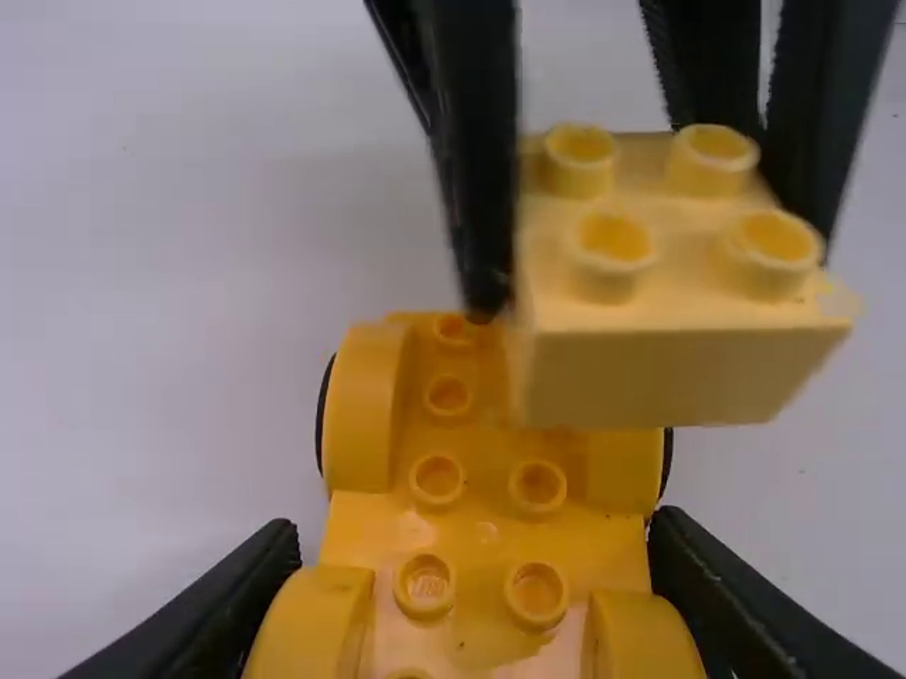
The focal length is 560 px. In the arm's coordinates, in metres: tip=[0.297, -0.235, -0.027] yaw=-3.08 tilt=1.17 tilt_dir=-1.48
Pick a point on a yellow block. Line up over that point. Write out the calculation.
Yellow block: pixel (677, 303)
Where the gripper would land: (468, 545)
Error right in the picture ~ 0.024 m
Error up in the picture ~ 0.003 m
Picture right, in the arm's axes = (cos(yaw), sin(yaw)) = (cos(-3.08), sin(-3.08)) = (-0.998, -0.062)
Picture up, in the arm's axes = (-sin(yaw), cos(yaw)) = (0.062, -0.998)
Move = error right * picture right + error up * picture up = 0.024 * (-0.998, -0.062) + 0.003 * (0.062, -0.998) = (-0.024, -0.004) m
Target = tip + move = (0.297, -0.235) + (-0.024, -0.004) = (0.273, -0.239) m
Distance to move = sqrt((-0.024)**2 + (-0.004)**2) = 0.024 m
Lined up before moving (within 0.02 m)? 0.024 >= 0.02, so no
